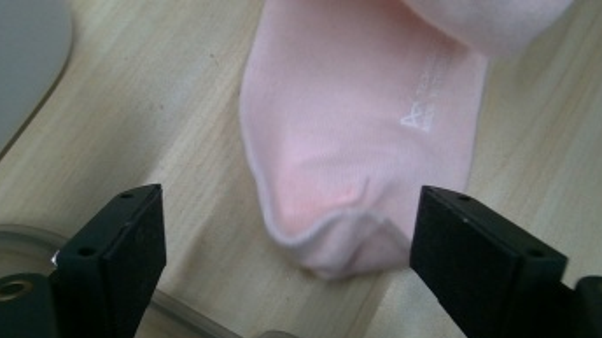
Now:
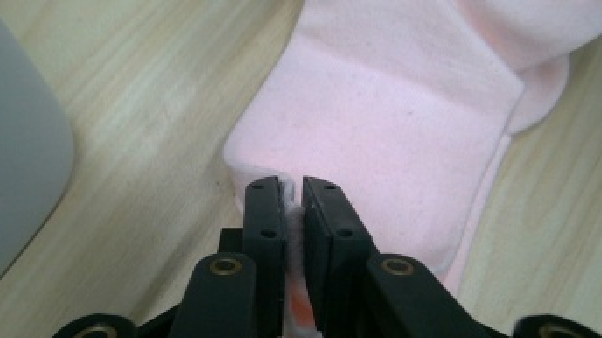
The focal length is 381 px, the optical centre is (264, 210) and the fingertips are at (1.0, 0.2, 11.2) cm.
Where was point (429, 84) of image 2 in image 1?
out of view
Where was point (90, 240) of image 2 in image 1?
[91, 111]
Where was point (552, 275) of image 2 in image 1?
[550, 125]
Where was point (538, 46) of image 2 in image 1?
out of view
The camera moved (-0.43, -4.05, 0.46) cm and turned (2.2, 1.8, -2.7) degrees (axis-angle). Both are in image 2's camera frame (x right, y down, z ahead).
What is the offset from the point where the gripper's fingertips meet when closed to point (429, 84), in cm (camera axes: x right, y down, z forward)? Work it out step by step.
Match in image 1: out of view, so can't triangulate
Depth ≈ 13.3 cm
Right of the camera = (x - centre x) × depth / focal length = (429 - 264) × 13.3 / 381 = 5.8 cm
Down from the camera = (y - centre y) × depth / focal length = (84 - 210) × 13.3 / 381 = -4.4 cm
From the fingertips = (right, down, depth) - fingertips = (5.8, -4.4, 13.3) - (1.0, 0.2, 11.2) = (4.8, -4.6, 2.1) cm
Would closing now pinch that exact spot? no
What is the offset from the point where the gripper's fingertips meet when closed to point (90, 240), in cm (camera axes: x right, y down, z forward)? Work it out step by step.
Match in image 1: (91, 111)
Lens distortion: small
With the camera's turn undone = (91, 111) rotated by (-2.2, -1.8, 2.7) degrees = (83, 117)
Shift in y = 117 - 240 = -123 px
Pixels from centre = 117 - 210 = -93 px
Depth = (focal length × move down - pixels from centre × move ahead) / shift = (381 × (-4.05) - (-93) × 0.46) / (-123) = (-1543.05 - (-42.78)) / (-123) = -1500.27 / (-123) = 12.2 cm
Right of the camera = (x - centre x) × depth / focal length = (90 - 264) × 12.2 / 381 = -5.6 cm
Down from the camera = (y - centre y) × depth / focal length = (240 - 210) × 12.2 / 381 = 1.0 cm
From the fingertips = (right, down, depth) - fingertips = (-5.6, 1.0, 12.2) - (1.0, 0.2, 11.2) = (-6.6, 0.8, 1.0) cm
Would closing now pinch that exact spot? no
